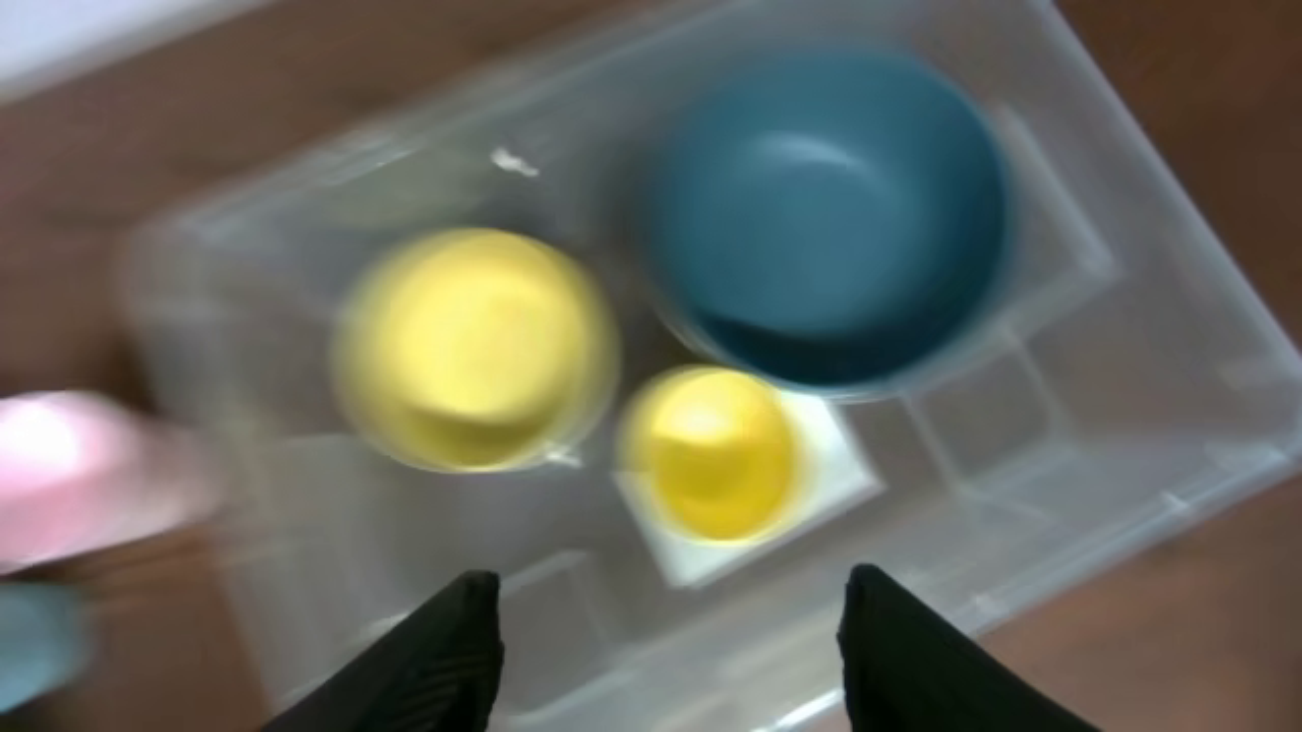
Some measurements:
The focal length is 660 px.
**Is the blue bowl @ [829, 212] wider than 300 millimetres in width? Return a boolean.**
False

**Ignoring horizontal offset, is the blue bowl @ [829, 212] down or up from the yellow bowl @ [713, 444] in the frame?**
Up.

